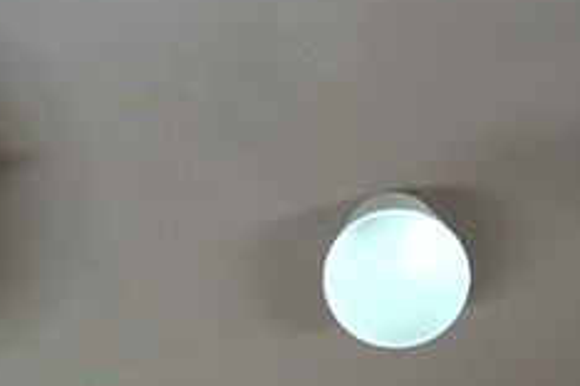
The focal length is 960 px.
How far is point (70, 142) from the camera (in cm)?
59.1
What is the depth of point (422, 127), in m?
0.581
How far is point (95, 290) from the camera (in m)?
0.602
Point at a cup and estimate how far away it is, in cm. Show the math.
Location: (397, 268)
Opposite edges: (345, 226), (447, 327)
Span in the image = sqrt((447 - 345)^2 + (327 - 226)^2) = 144 px
Actual span: about 7.6 cm
Distance = focal length * actual span / span in the image = 960 * 7.6 / 144 = 50.7 cm
